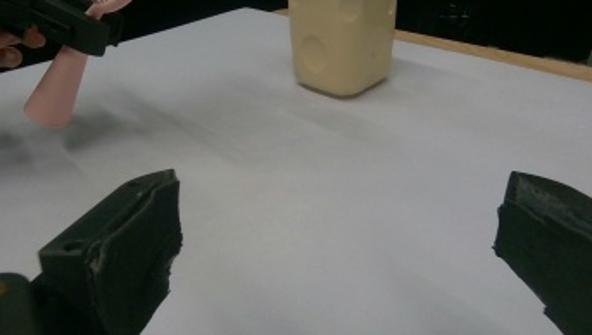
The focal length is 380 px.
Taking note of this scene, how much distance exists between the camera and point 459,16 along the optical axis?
1.72 metres

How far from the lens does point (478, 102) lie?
34.0cm

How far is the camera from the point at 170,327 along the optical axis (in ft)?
0.59

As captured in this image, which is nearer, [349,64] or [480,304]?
[480,304]

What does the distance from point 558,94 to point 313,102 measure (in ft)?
0.75

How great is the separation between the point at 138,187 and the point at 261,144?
0.746 ft

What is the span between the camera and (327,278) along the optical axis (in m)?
0.20

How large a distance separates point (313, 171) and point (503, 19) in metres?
1.83

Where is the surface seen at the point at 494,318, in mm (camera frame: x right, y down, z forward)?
(92, 70, 171)

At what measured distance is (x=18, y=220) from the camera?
25.3cm

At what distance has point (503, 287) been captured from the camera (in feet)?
0.60

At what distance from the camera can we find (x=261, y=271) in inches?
8.01

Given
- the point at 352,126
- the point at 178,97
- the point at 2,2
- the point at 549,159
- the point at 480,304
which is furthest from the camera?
the point at 178,97

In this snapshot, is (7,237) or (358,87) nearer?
(7,237)

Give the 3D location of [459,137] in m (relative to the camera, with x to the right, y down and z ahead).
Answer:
(0.130, -0.024, 0.295)

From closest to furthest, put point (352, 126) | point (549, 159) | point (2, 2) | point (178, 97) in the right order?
point (2, 2)
point (549, 159)
point (352, 126)
point (178, 97)

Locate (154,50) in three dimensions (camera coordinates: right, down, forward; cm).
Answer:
(-19.6, -16.2, 52.1)

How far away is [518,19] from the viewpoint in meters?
1.62

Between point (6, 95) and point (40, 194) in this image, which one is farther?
point (6, 95)

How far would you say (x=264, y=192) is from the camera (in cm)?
25.7

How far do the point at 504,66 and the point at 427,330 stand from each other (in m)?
0.34

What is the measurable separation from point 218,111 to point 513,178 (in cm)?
30.8

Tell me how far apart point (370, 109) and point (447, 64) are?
0.14 meters
